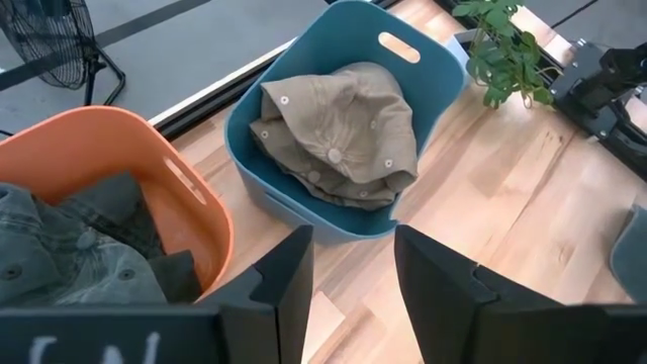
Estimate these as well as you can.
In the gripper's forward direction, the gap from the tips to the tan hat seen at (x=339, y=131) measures 247 millimetres.
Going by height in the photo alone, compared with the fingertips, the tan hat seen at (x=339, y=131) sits higher.
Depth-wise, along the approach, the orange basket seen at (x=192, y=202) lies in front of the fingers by 207 millimetres.
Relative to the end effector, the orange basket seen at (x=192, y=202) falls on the left.
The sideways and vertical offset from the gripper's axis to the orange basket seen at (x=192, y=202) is 146 millimetres left and 74 millimetres down.
